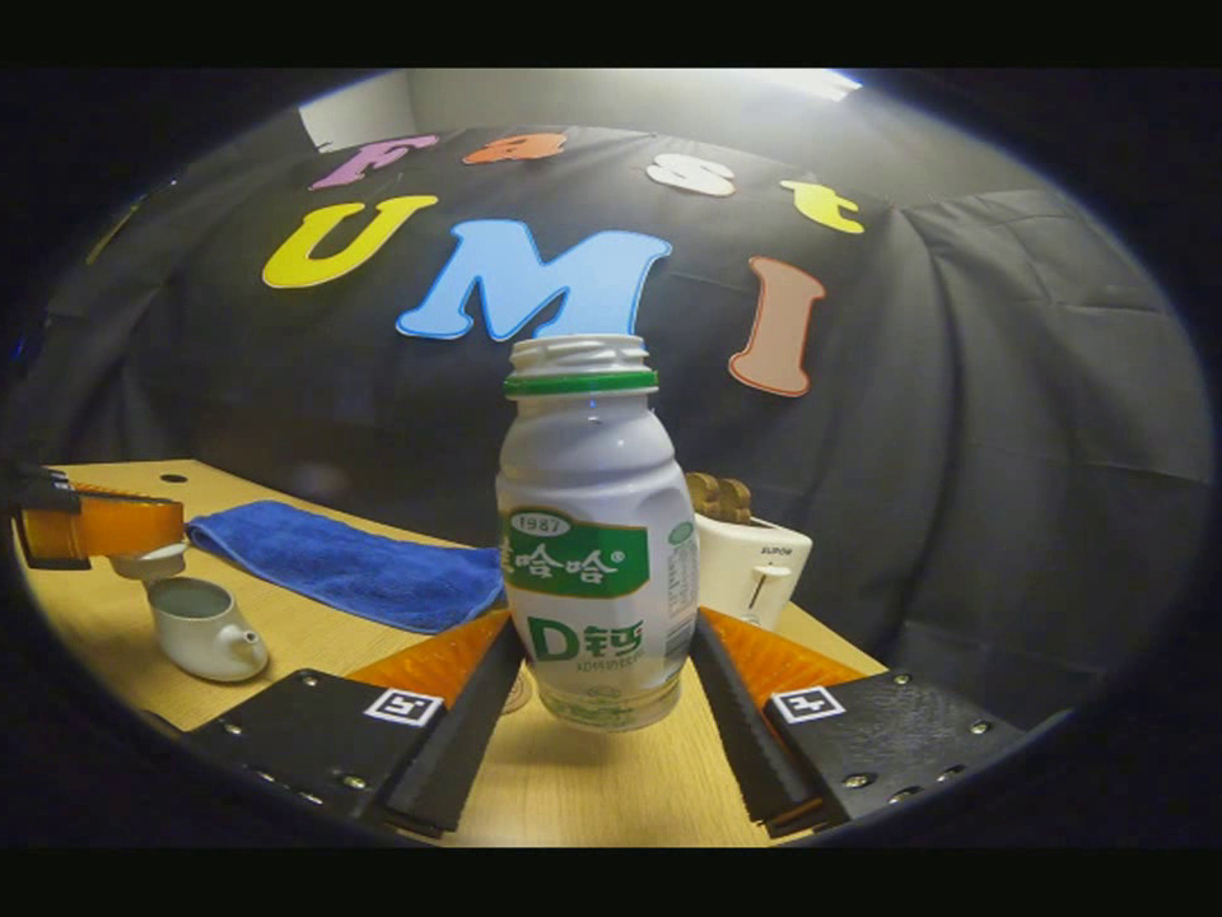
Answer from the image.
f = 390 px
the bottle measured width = 5.5 cm.
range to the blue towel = 31.4 cm.
